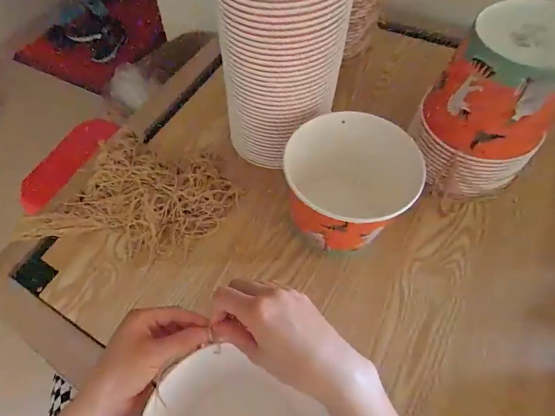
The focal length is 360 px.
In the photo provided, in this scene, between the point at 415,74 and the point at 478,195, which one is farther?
the point at 415,74

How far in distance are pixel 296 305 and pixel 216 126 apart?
16.89 inches

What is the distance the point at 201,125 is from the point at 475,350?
522 mm

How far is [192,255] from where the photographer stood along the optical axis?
0.51 m

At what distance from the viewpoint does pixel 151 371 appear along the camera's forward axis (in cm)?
30.9

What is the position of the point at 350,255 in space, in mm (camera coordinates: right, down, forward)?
(99, 67, 525)

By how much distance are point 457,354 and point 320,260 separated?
0.19 metres

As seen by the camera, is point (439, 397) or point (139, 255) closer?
point (439, 397)

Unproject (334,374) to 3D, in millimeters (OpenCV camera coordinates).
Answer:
(40, 122, 270)

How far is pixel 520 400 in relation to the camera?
43.3 centimetres

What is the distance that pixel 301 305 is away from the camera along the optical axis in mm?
301

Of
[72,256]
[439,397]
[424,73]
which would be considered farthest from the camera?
[424,73]

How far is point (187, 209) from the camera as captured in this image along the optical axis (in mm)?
521

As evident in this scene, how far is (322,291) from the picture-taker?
496mm

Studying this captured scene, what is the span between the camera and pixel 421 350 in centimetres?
46.4

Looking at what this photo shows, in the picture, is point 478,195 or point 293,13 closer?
point 293,13

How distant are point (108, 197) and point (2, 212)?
149 mm

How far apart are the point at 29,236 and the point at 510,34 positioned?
2.216 ft

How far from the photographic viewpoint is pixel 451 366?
0.45 metres

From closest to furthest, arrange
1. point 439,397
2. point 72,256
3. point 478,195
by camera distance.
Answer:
point 439,397 < point 72,256 < point 478,195

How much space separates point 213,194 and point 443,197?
0.34 m

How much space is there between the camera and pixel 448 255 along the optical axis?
529 mm

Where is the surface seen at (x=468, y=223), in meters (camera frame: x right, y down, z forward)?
(0.267, 0.023, 0.550)
